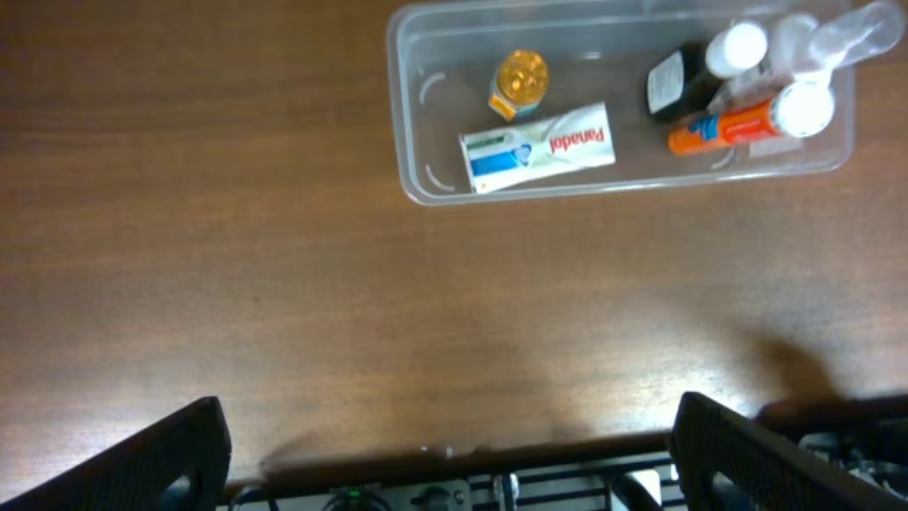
**What offset, measured in the gripper's frame, separates the fingertips from the white cap at (735, 50) in inches? Reply in plain English.**
Seen from the gripper's frame, the fingertips reach the white cap at (735, 50) by moving 7.2 inches right, 2.4 inches up and 10.0 inches forward.

**I need to point straight at the white bottle at (812, 48). How much left/right, how much up/down in inches? Reply in plain English.**
The alignment correction needed for the white bottle at (812, 48) in the gripper's own frame is 9.2 inches right and 2.5 inches up.

**Along the approach direction, how far is the white bottle at (812, 48) past the fingertips in inches? Reply in plain English.**
The axial distance from the jaws to the white bottle at (812, 48) is 10.1 inches.

**Tell me how much farther the gripper must advance to line up with the small gold-lidded jar at (521, 75). Report lengths in inches. Reply in plain English.**
Only counting the approach direction, the small gold-lidded jar at (521, 75) is forward of the fingertip plane by 11.9 inches.

**Is the tool tip left of the small gold-lidded jar at (521, 75)?**
yes

**What is the up/down distance the TCP must travel in the tool frame to align with the small gold-lidded jar at (521, 75) in inches? Reply in plain English.**
Relative to where the jaws point in the wrist view, the small gold-lidded jar at (521, 75) is 1.6 inches up.

